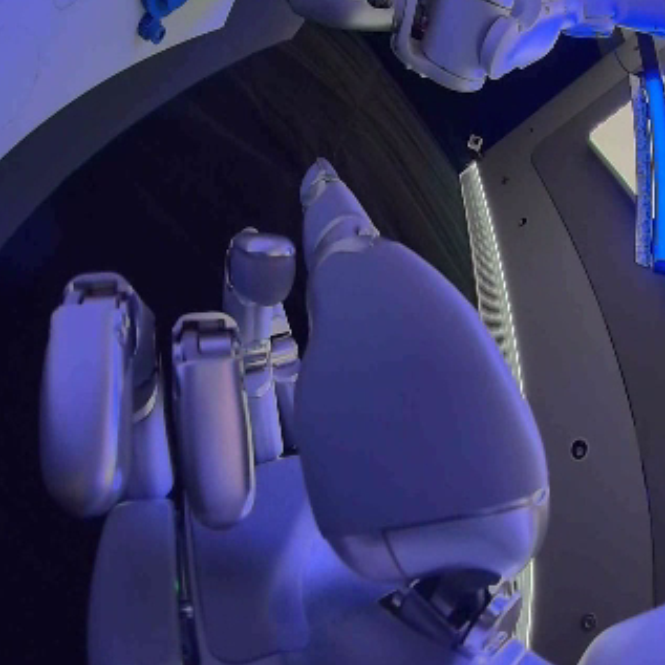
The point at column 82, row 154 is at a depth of 0.21 m.
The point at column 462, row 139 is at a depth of 2.31 m.
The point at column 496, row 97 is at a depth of 2.04 m.
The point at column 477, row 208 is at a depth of 2.19 m.
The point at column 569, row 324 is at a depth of 1.28 m.
